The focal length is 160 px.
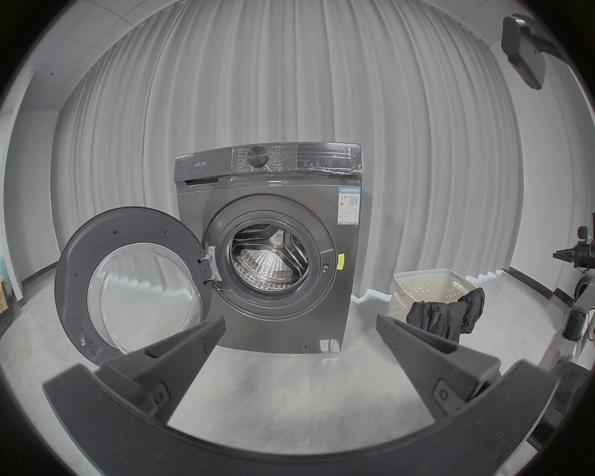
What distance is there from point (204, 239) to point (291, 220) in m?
0.304

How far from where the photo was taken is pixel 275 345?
62.8cm

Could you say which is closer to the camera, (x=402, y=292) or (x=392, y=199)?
(x=402, y=292)

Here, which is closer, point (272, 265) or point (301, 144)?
point (301, 144)

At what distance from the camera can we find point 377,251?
3.331ft

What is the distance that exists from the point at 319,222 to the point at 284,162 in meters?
0.202

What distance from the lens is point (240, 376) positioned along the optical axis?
0.529 m

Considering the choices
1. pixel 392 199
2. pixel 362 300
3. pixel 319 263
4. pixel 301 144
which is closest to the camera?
pixel 301 144

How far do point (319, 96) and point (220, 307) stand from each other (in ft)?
3.929

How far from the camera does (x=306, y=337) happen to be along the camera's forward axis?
608 millimetres

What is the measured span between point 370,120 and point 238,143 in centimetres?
76.8

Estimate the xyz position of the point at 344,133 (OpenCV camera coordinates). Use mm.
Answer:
(258, -575, 770)

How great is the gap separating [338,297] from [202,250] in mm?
493

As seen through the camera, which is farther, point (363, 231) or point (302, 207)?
point (363, 231)

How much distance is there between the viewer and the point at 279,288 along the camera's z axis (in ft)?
2.143

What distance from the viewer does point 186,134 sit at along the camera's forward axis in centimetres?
74.3

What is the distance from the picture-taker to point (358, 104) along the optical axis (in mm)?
738

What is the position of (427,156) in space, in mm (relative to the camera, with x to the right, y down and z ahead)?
(812, -509, 763)

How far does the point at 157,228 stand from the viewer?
12.92 inches

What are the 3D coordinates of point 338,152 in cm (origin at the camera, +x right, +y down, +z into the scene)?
(11.9, -24.2, 41.8)

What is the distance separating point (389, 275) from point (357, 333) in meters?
0.470

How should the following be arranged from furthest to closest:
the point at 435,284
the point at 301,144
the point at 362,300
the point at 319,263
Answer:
the point at 362,300 > the point at 435,284 > the point at 319,263 > the point at 301,144

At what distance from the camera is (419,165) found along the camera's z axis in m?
0.798
